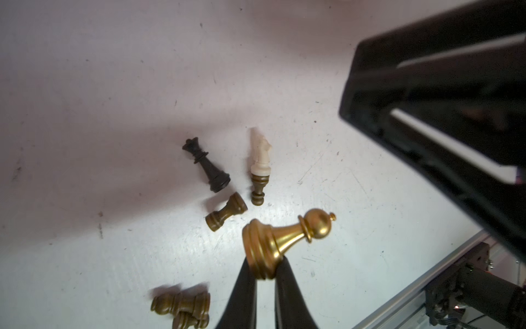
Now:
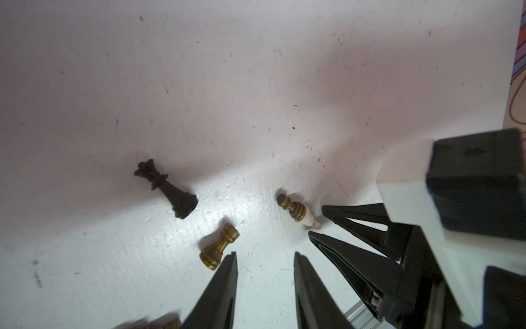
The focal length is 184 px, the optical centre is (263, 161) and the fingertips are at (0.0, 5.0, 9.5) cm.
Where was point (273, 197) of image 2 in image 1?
[295, 183]
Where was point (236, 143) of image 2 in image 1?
[266, 130]
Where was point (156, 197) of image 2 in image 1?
[197, 170]
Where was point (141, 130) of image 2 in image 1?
[192, 111]
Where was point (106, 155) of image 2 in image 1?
[164, 128]
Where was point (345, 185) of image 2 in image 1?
[362, 181]
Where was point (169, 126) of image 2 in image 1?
[214, 111]
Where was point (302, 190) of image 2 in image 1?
[322, 181]
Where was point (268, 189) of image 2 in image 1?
[291, 175]
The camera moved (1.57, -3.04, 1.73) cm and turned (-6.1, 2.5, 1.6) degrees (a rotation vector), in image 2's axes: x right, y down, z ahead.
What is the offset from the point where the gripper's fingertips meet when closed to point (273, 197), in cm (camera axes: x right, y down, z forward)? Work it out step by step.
Same point in image 1: (295, 183)
Lens distortion: small
Without the rotation = (295, 183) rotated by (6.1, -2.5, -1.6) degrees = (287, 162)
Parallax in y = 162 − 197 = -35 px
Pixels from centre = 162 − 161 = 1 px
Depth = (focal length × move down − pixels from centre × move ahead) ÷ parallax = (184 × (-3.04) − 1 × 1.73) ÷ (-35) = (-559.36 − 1.73) ÷ (-35) = -561.09 ÷ (-35) = 16.0 cm
Right of the camera ≈ 0.8 cm
Down from the camera ≈ 2.9 cm
Offset = (right, down, depth) − fingertips = (0.8, 2.9, 16.0) − (0.0, 5.0, 9.5) = (0.8, -2.1, 6.5) cm
Between the fingers? no
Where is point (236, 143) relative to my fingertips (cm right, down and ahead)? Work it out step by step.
Same point in image 1: (266, 130)
Lens distortion: small
Without the rotation = (266, 130) rotated by (6.1, -2.5, -1.6) degrees = (257, 109)
Parallax in y = 109 − 143 = -34 px
Pixels from centre = 109 − 161 = -52 px
Depth = (focal length × move down − pixels from centre × move ahead) ÷ parallax = (184 × (-3.04) − (-52) × 1.73) ÷ (-34) = (-559.36 − (-89.96)) ÷ (-34) = -469.4 ÷ (-34) = 13.8 cm
Right of the camera = (x − centre x) × depth ÷ focal length = (236 − 263) × 13.8 ÷ 184 = -2.0 cm
Down from the camera = (y − centre y) × depth ÷ focal length = (143 − 161) × 13.8 ÷ 184 = -1.4 cm
Offset = (right, down, depth) − fingertips = (-2.0, -1.4, 13.8) − (0.0, 5.0, 9.5) = (-2.0, -6.4, 4.3) cm
Between the fingers? no
